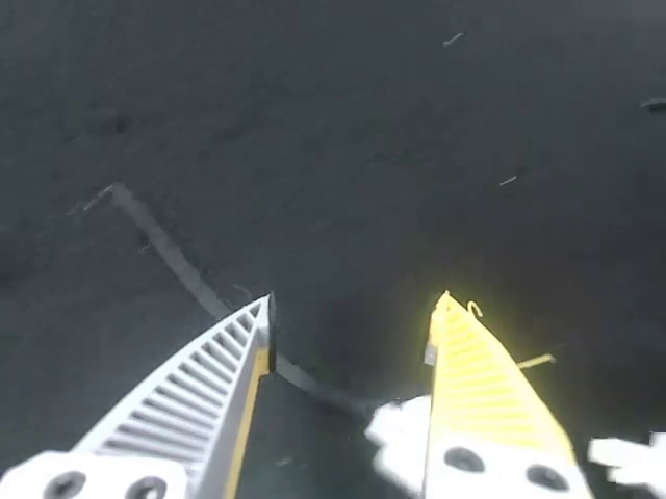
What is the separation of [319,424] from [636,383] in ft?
0.406

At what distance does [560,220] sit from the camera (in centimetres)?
21.0

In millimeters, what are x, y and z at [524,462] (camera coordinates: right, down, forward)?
(31, 34, 72)

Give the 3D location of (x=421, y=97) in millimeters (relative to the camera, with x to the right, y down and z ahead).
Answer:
(49, -70, 231)

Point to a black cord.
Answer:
(172, 261)

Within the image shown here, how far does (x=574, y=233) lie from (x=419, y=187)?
0.070 metres

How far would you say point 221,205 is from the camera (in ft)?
0.636

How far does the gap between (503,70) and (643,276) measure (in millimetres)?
120

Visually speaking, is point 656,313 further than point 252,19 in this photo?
No

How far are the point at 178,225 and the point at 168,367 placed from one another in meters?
0.102

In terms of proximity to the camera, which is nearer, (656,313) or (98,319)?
(98,319)

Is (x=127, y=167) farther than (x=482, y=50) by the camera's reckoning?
No

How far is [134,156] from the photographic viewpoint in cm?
19.8

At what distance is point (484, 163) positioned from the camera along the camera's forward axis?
219 mm

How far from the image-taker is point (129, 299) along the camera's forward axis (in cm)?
17.4

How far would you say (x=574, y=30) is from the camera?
264 mm

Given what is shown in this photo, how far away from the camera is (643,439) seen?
175 mm

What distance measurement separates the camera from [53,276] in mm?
174
